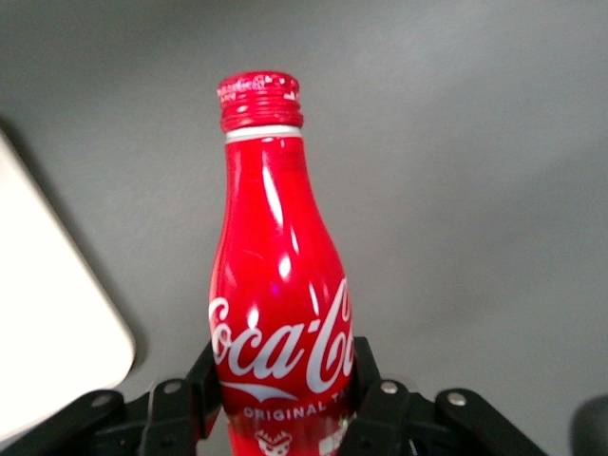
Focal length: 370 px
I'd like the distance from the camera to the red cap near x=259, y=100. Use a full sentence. The distance from the camera to the red cap near x=259, y=100 comes out to 4.3 inches.
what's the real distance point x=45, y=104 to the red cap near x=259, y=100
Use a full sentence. The direct distance between point x=45, y=104 and the red cap near x=259, y=100 works out to 11.6 inches.
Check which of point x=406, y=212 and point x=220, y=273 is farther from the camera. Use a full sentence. In this photo, of point x=406, y=212 and point x=220, y=273, the more distant one is point x=406, y=212.
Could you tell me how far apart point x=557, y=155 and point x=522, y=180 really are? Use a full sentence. Going straight from point x=557, y=155 to point x=522, y=180 covers 1.3 inches.
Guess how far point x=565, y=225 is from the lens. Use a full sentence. The camera depth at point x=565, y=225 is 12.4 inches.
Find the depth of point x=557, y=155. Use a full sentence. Looking through the camera, point x=557, y=155 is about 12.0 inches away.
